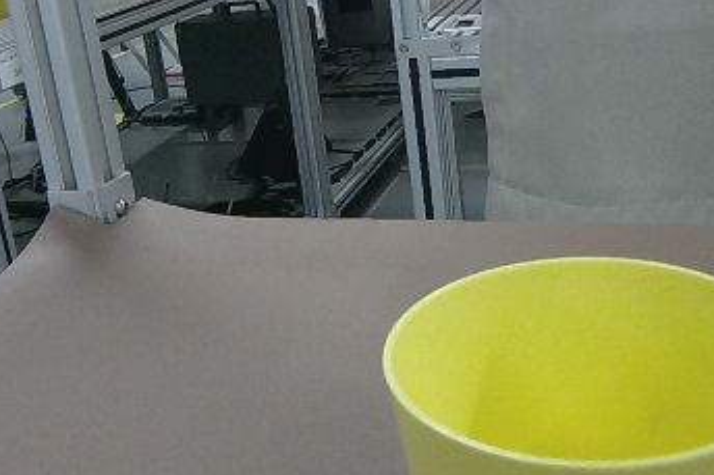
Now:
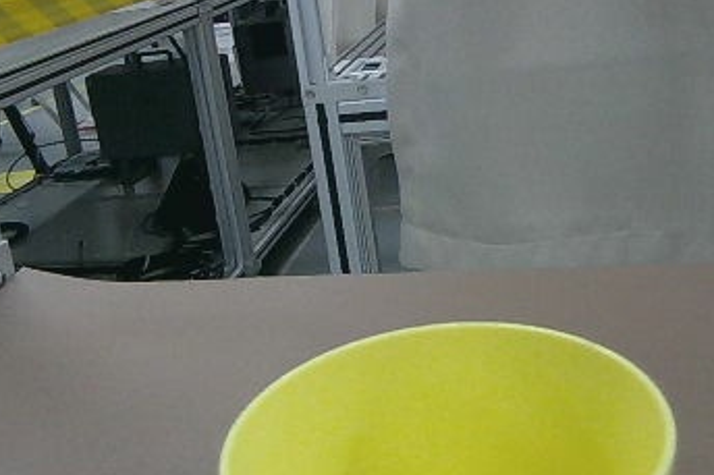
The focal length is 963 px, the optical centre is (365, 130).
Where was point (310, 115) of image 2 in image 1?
[402, 68]
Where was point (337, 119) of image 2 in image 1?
[429, 74]
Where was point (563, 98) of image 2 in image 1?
[659, 62]
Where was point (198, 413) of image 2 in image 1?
[313, 338]
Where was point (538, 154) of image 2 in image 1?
[630, 117]
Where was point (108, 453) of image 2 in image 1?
[232, 368]
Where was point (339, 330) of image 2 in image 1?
[445, 270]
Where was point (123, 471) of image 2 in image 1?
[246, 385]
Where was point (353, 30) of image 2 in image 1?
out of view
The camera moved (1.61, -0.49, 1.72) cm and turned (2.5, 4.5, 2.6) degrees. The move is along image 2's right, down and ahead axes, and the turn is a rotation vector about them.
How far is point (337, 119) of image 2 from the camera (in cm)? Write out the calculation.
In image 1: (429, 74)
Lens distortion: small
Without the rotation = (429, 74) rotated by (-2.5, -4.5, -2.6) degrees = (352, 115)
Disparity in x = 352 - 337 = 15 px
Pixels from centre = 352 - 365 = -13 px
Depth = (focal length * move right - pixels from centre * move ahead) / disparity = (963 * 1.61 - (-13) * 1.72) / 15 = (1550.43 - (-22.36)) / 15 = 1572.79 / 15 = 104.9 cm
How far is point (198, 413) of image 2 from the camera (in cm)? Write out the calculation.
In image 1: (313, 338)
Lens distortion: small
Without the rotation = (313, 338) rotated by (-2.5, -4.5, -2.6) degrees = (246, 388)
Disparity in x = 246 - 198 = 48 px
Pixels from centre = 246 - 365 = -119 px
Depth = (focal length * move right - pixels from centre * move ahead) / disparity = (963 * 1.61 - (-119) * 1.72) / 48 = (1550.43 - (-204.68)) / 48 = 1755.11 / 48 = 36.6 cm
